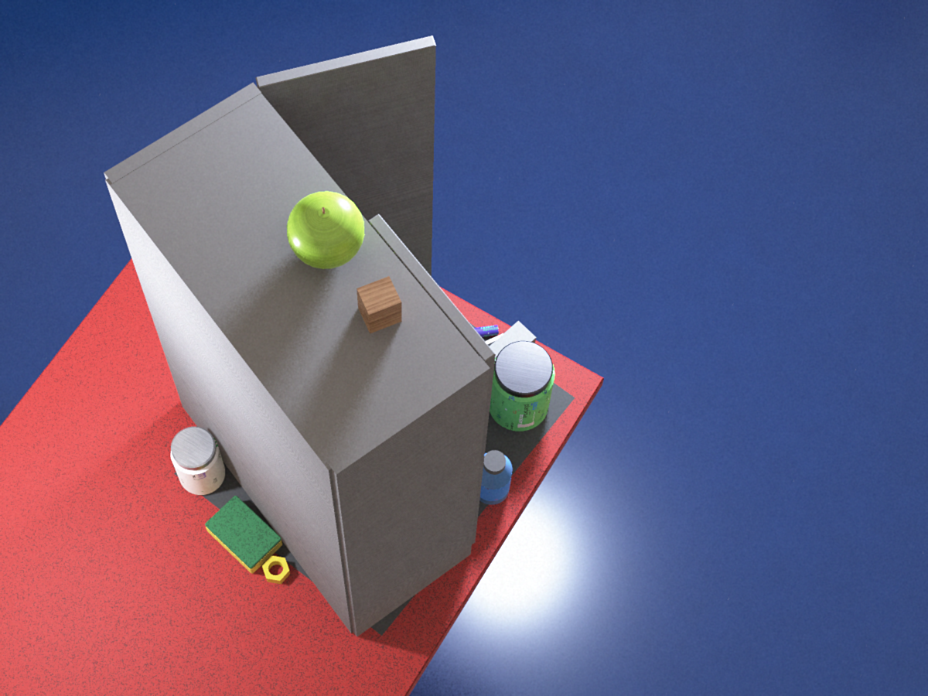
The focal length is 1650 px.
In camera coordinates, the jar located at column 197, row 460 has a depth of 2.19 meters.
The z-distance from the camera to the nut located at column 273, row 562 is 2.24 meters.
As the crow flies, the nut located at column 273, row 562 to pixel column 837, row 421 is 1.40 meters.
Seen from the camera, the bottle located at column 495, row 478 lies at a depth of 2.21 meters.
The depth of pixel column 742, row 215 is 3.40 meters.
In this image, the depth of pixel column 220, row 528 is roughly 2.24 meters.
As for pixel column 622, row 175 and pixel column 230, row 509, the farther away is pixel column 622, row 175.
